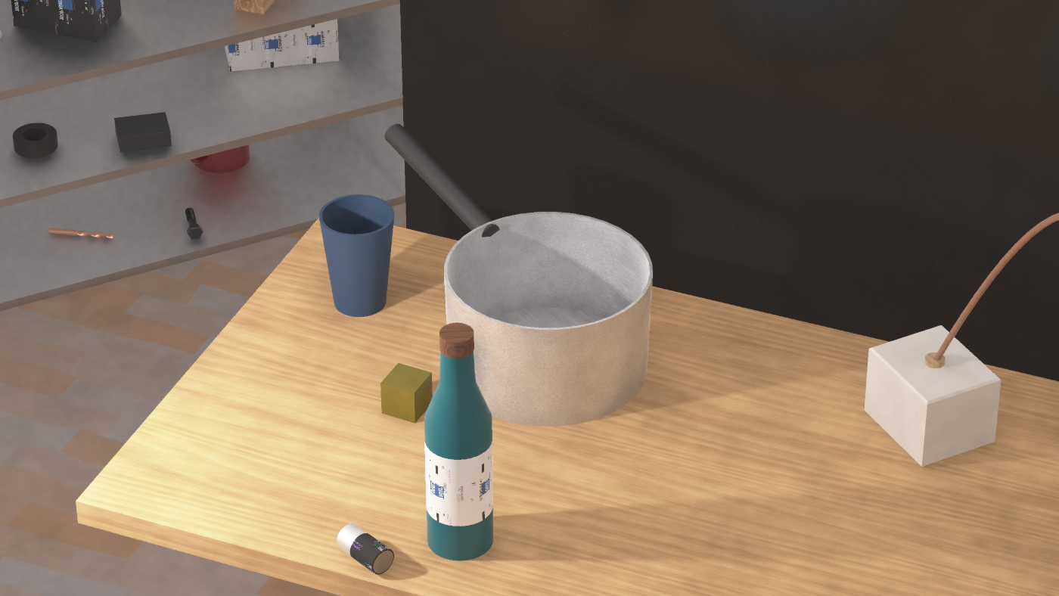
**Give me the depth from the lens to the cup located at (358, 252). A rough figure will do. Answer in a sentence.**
The camera is 3.1 m from the cup located at (358, 252).

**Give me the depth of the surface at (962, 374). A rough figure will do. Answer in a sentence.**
The camera is 3.0 m from the surface at (962, 374).

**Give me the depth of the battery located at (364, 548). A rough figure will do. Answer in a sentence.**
The camera is 2.8 m from the battery located at (364, 548).

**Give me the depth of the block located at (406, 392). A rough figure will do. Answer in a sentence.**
The camera is 3.0 m from the block located at (406, 392).

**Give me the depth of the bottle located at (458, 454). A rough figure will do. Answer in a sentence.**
The camera is 2.8 m from the bottle located at (458, 454).

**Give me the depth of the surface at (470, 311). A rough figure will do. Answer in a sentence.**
The camera is 3.0 m from the surface at (470, 311).

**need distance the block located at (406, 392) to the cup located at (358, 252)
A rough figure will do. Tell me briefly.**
Somewhere around 0.2 m.

